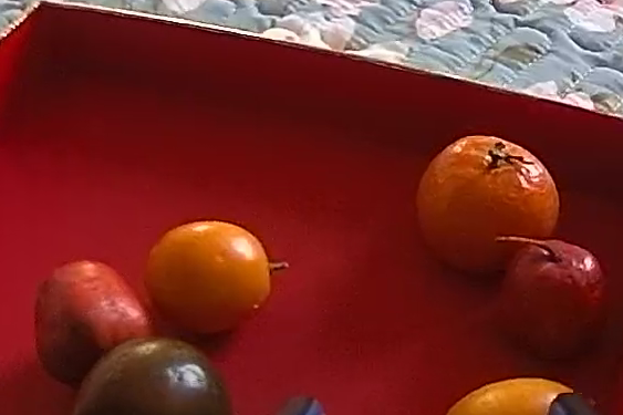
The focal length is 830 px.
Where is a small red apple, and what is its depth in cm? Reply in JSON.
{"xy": [553, 296], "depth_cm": 21.6}
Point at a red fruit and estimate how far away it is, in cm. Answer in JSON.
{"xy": [89, 315], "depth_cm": 19.4}
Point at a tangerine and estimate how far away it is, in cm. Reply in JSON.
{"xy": [487, 201], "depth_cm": 23.3}
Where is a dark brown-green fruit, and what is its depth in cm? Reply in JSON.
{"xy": [153, 404], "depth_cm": 16.8}
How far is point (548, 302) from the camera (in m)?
0.217
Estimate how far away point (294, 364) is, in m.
0.221
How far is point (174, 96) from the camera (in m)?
0.292
